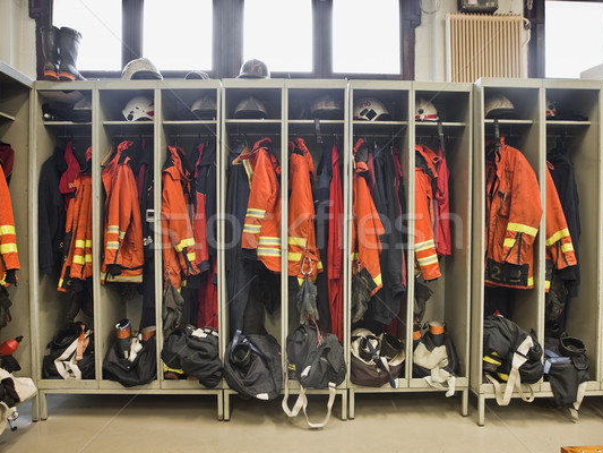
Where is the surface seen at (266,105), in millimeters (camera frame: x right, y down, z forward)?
(-247, -850, 2632)

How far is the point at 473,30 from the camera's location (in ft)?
9.75

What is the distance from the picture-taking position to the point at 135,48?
3.03 meters

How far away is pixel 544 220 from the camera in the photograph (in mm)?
2180

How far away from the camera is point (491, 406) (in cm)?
240

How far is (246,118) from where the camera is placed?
2399mm

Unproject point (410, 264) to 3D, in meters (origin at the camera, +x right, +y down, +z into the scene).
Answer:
(0.65, 0.23, 2.24)

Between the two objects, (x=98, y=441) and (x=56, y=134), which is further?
(x=56, y=134)

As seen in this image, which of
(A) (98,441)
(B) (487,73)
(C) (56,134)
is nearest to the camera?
(A) (98,441)

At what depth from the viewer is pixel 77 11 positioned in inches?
119

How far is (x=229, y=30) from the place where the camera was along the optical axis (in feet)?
9.96

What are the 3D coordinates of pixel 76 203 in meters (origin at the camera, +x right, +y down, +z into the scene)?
(-1.42, -0.15, 2.37)

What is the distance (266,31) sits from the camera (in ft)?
10.1

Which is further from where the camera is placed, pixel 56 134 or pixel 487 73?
pixel 487 73

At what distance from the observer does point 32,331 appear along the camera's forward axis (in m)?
2.28

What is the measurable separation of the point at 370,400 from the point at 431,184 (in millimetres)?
1495

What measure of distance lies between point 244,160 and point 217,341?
1123mm

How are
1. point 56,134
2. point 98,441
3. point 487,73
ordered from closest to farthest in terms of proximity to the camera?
point 98,441, point 56,134, point 487,73

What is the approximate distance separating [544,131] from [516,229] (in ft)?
2.03

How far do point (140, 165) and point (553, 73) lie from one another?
3.35 metres

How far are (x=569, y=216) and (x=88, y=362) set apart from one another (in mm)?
3112

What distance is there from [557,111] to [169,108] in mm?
2555

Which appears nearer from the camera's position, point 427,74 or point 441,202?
point 441,202
